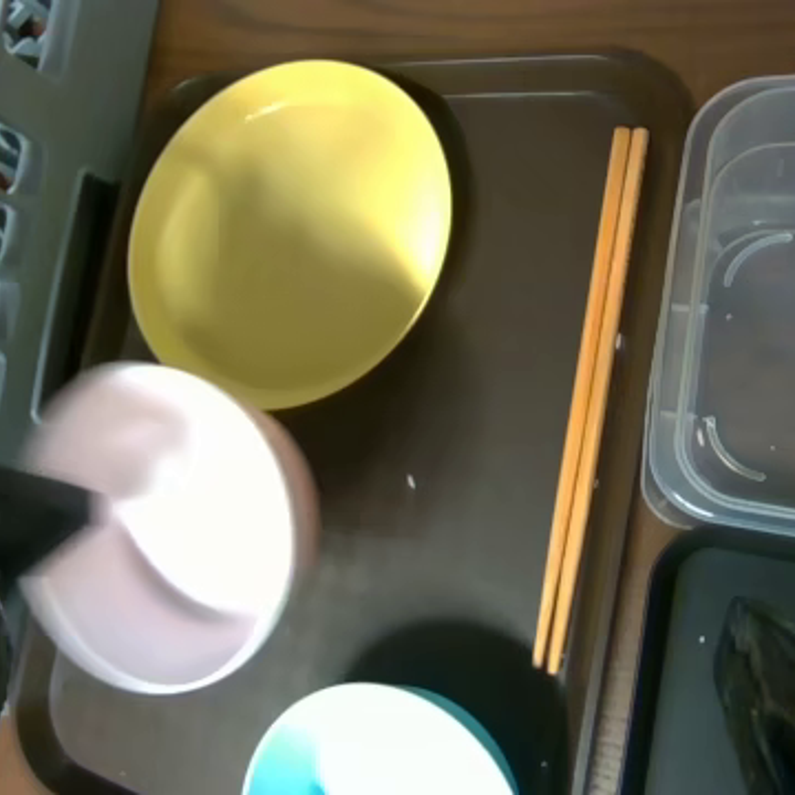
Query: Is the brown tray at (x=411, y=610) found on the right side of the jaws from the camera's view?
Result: Yes.
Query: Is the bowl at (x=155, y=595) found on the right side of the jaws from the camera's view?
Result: No.
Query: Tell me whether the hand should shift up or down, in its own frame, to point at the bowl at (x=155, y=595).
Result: Down.
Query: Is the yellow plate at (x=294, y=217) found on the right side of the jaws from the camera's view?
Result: No.
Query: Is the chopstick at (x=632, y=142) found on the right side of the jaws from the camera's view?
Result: Yes.
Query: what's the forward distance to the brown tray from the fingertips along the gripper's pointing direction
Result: Approx. 18.7 centimetres.
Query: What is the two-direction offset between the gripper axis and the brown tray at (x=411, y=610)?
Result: 2.6 centimetres to the right, then 15.6 centimetres down.
